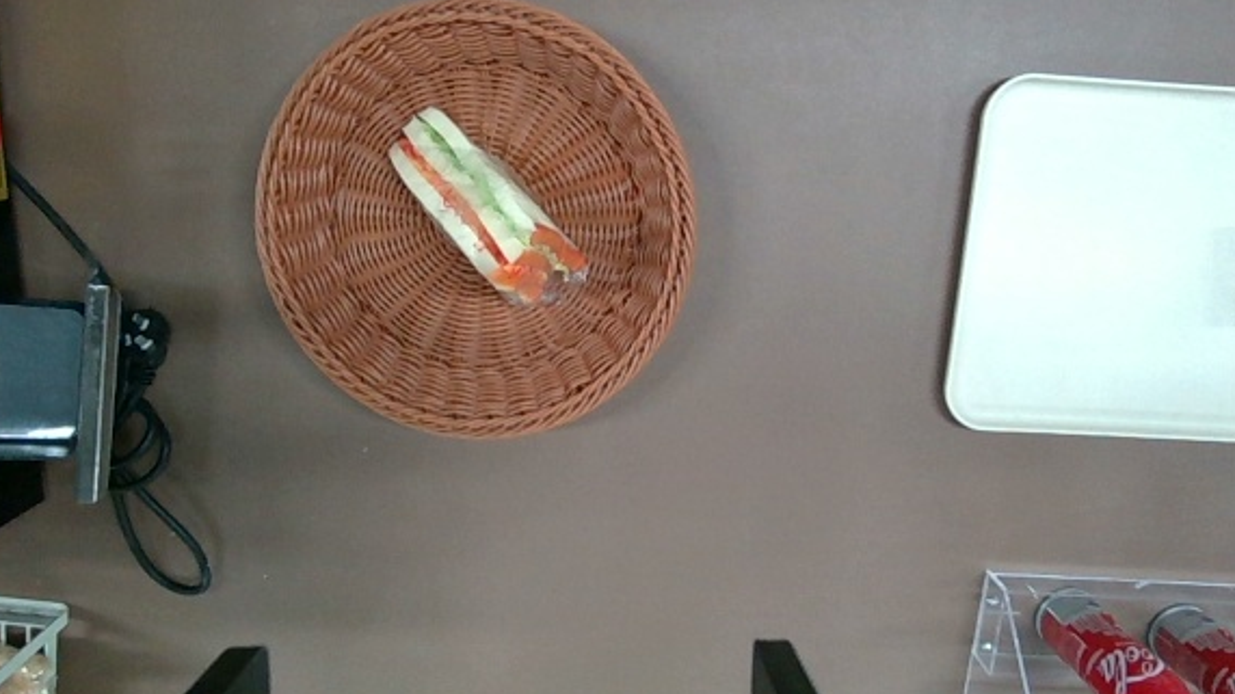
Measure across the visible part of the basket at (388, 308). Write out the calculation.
Real span: about 28.8 cm
Edge pixels: (258, 217), (693, 217)
Apparent span = 693 - 258 = 435 px
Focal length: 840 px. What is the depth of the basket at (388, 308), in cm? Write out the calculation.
Depth = focal length * real span / apparent span = 840 * 28.8 / 435 = 55.6 cm
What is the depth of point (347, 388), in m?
0.580
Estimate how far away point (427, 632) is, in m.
0.681
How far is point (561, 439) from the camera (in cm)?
65.0
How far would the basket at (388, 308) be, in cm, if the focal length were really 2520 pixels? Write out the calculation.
Depth = focal length * real span / apparent span = 2520 * 28.8 / 435 = 166.8 cm
